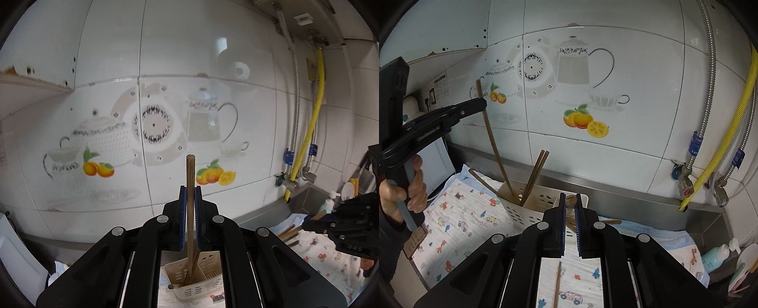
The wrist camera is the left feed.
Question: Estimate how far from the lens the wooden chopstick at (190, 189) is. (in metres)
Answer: 0.111 m

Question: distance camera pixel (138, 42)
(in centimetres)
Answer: 19.2 cm

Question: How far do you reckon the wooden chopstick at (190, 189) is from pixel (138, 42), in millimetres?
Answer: 259 mm

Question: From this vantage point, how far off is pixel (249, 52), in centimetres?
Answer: 26.3 cm

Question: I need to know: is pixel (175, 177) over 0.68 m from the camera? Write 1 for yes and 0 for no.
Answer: 0

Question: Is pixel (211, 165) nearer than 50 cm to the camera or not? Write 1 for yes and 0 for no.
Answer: 1

